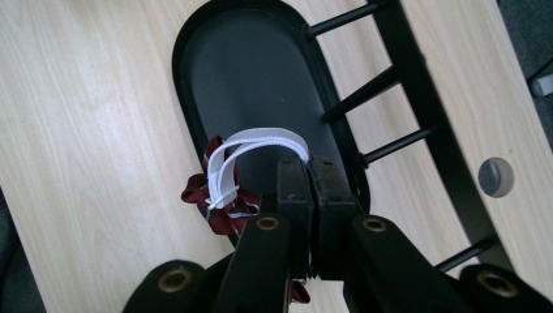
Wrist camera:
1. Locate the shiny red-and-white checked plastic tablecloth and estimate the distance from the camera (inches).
I don't see any shiny red-and-white checked plastic tablecloth in this image.
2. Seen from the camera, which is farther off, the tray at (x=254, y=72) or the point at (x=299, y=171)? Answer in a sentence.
Of the tray at (x=254, y=72) and the point at (x=299, y=171), the camera is farther from the tray at (x=254, y=72).
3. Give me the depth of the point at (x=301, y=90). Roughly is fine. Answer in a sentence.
The scene depth at the point at (x=301, y=90) is 13 inches.
